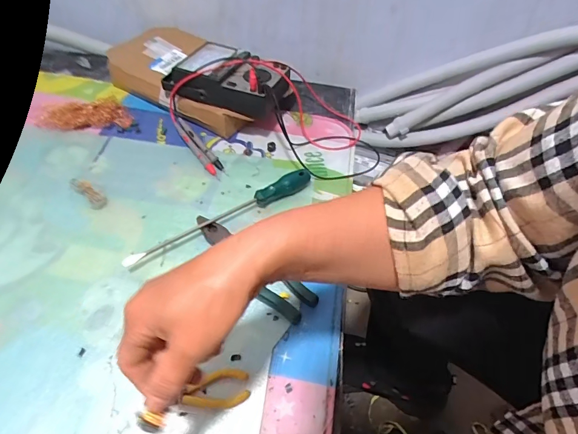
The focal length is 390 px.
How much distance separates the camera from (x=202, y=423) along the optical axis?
40.0cm

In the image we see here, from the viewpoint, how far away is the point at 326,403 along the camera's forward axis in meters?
0.418

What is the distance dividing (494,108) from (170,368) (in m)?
0.802

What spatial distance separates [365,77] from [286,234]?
0.868 m

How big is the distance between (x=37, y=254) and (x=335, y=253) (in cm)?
43.2

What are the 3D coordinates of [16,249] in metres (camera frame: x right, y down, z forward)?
(-0.358, 0.043, 0.511)

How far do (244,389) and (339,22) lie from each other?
2.524 feet

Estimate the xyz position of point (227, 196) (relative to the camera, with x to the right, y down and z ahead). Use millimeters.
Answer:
(-93, -31, 586)

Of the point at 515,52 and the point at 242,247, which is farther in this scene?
the point at 515,52

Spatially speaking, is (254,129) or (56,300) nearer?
(56,300)

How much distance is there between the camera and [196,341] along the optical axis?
9.53 inches

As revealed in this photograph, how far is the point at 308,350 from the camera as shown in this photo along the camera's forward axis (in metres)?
0.450

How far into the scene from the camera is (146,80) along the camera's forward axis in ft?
2.218

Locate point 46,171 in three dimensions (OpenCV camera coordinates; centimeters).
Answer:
(-36.9, -6.9, 59.1)

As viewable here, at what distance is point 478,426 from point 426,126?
58.7 cm

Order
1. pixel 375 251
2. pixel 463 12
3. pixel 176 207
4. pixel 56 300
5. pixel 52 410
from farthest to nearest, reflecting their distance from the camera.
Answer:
pixel 463 12 > pixel 176 207 > pixel 56 300 > pixel 52 410 > pixel 375 251

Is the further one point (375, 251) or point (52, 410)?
point (52, 410)

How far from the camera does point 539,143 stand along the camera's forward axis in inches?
9.54

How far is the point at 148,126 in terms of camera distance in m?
0.671

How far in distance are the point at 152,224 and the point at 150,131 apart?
0.200 metres

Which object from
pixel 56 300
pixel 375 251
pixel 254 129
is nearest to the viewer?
pixel 375 251

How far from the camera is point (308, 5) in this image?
32.37 inches

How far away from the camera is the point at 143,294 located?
0.263 m
